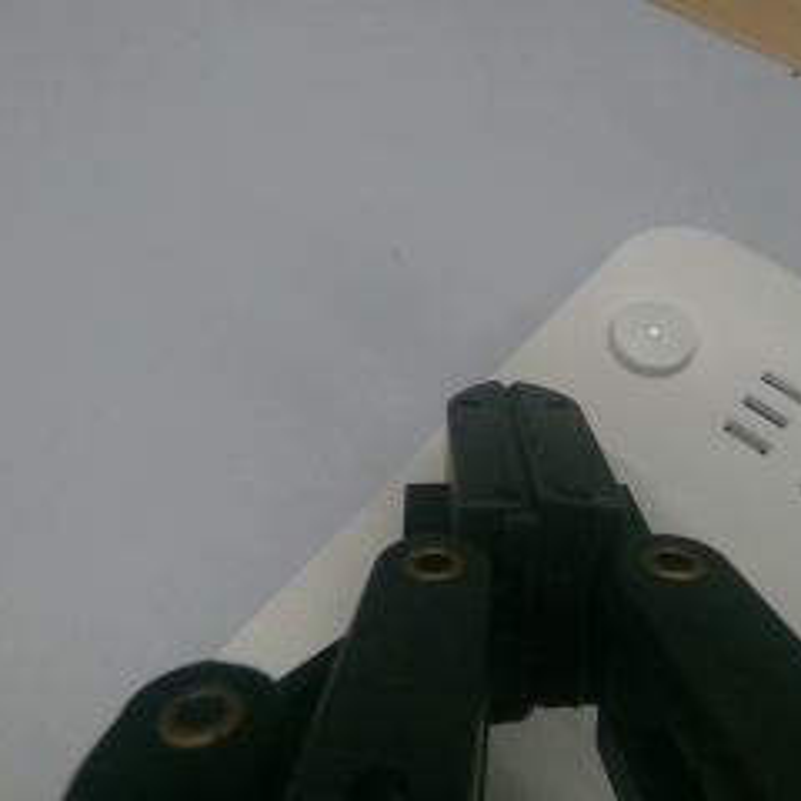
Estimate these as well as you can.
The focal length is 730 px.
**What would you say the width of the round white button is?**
14 mm

